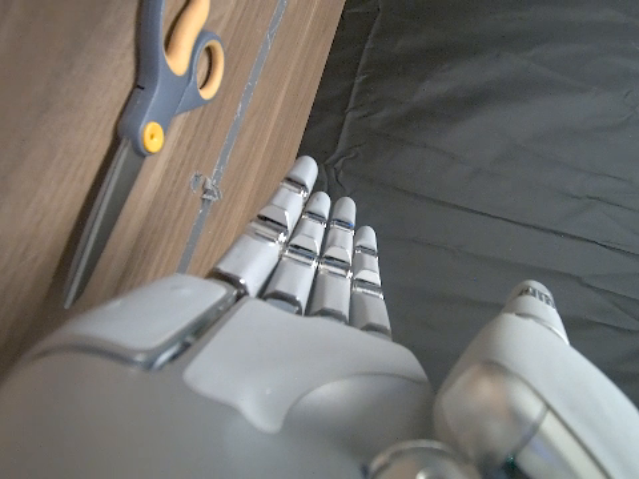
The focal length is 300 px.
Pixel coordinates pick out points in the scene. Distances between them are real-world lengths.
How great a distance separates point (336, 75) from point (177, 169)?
1.645 feet

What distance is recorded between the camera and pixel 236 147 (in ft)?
1.08

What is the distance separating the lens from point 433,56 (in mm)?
650

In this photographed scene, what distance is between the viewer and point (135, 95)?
0.19 meters

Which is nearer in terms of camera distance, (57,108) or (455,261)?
(57,108)

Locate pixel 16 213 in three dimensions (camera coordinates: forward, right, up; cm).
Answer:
(14.8, -12.4, 1.0)

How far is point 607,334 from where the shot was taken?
0.51 m

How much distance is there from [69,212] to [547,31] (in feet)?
3.14

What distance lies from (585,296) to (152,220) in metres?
0.74

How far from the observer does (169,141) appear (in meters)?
0.23

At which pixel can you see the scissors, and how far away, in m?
[149,120], 0.188 m

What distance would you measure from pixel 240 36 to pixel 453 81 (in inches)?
21.10

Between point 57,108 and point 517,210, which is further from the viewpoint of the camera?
point 517,210

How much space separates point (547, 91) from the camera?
630mm

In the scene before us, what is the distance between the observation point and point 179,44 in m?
0.20

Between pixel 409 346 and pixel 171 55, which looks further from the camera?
pixel 409 346

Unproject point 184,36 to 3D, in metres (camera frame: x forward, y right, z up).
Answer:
(0.203, -0.080, 0.115)

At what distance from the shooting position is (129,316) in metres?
0.06
